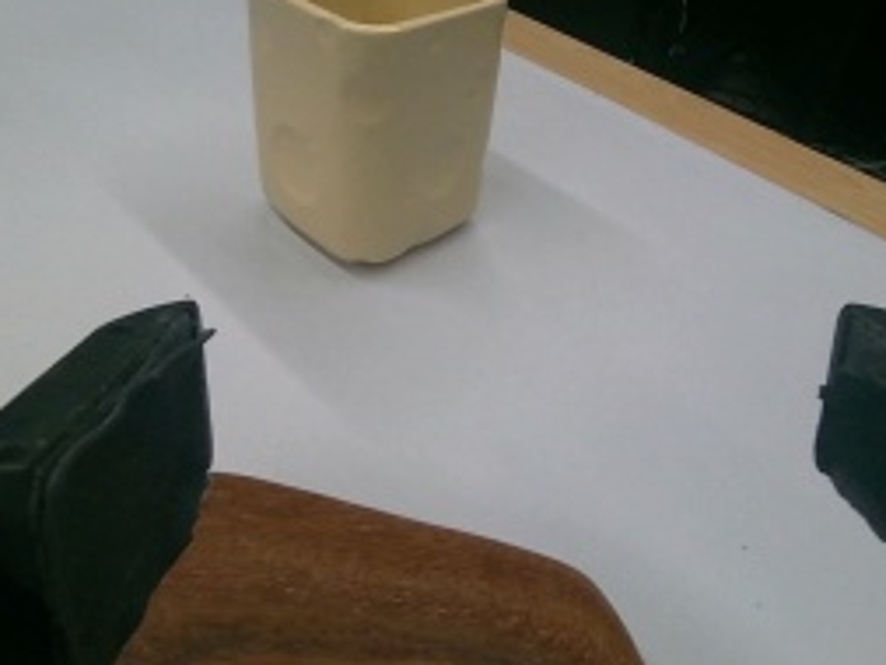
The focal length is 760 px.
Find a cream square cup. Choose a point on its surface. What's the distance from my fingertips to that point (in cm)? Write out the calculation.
Where the fingertips would meet: at (507, 334), depth ≈ 11.2 cm
Cream square cup: at (341, 138), depth ≈ 28.3 cm
Forward = object depth - fingertip depth = 28.3 - 11.2 = 17.1 cm
Right of the fingertips ≈ -4.8 cm
Down from the fingertips ≈ -6.3 cm
Total distance = √(forward² + right² + down²) = √(17.1² + (-4.8)² + (-6.3)²) = 18.8 cm
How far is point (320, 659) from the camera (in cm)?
16.0
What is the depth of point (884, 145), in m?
1.78
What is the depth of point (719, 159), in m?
0.43
